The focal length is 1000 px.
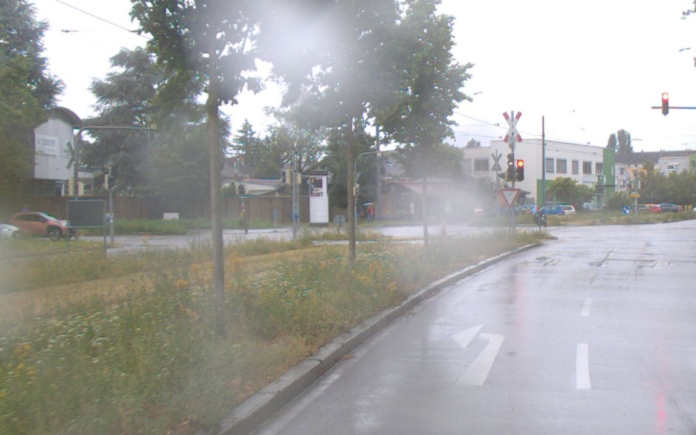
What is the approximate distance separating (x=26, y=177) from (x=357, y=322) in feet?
246

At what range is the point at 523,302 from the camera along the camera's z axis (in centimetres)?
3660

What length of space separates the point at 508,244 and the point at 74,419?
89.3 ft

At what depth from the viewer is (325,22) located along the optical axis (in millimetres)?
17056

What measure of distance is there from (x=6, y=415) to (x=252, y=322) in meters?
4.74

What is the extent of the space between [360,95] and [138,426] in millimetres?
11623

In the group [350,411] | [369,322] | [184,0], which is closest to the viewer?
[350,411]

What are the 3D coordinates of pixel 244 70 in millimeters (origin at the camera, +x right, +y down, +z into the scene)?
(-1084, -1481, 10693)

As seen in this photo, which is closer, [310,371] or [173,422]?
[173,422]

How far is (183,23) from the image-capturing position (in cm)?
1018

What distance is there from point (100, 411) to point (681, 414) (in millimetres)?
4066

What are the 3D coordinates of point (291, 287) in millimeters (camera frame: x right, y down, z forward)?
(-692, 827, 12495)

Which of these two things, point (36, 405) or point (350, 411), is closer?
point (36, 405)

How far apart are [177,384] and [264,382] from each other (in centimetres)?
92

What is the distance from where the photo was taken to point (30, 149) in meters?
72.5

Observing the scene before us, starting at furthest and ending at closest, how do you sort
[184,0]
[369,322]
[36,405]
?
1. [369,322]
2. [184,0]
3. [36,405]

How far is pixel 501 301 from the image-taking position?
120 feet

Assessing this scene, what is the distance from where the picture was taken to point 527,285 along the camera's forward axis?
3652cm

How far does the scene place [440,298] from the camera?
16372mm

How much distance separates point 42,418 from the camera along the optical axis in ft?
19.2

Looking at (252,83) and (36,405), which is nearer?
(36,405)

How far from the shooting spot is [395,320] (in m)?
13.4

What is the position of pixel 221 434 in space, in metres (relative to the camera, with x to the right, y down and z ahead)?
(-0.79, 1.30, 6.41)
